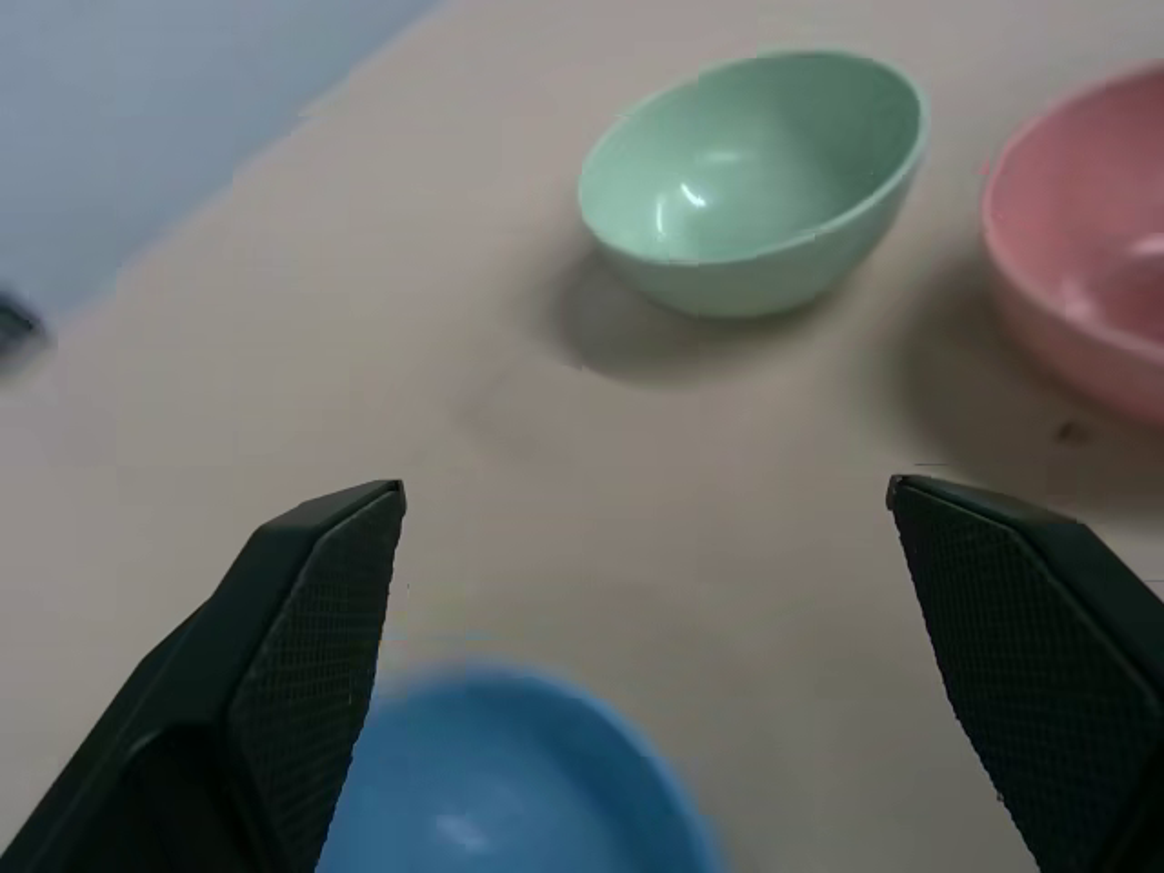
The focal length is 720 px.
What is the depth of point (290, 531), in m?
0.076
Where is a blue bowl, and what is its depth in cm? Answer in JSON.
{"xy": [511, 781], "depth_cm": 19.4}
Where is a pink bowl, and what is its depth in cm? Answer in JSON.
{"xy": [1092, 253], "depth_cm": 24.1}
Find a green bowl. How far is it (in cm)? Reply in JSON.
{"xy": [757, 184], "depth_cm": 32.8}
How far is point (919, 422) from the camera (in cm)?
23.3
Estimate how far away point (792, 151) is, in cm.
31.9
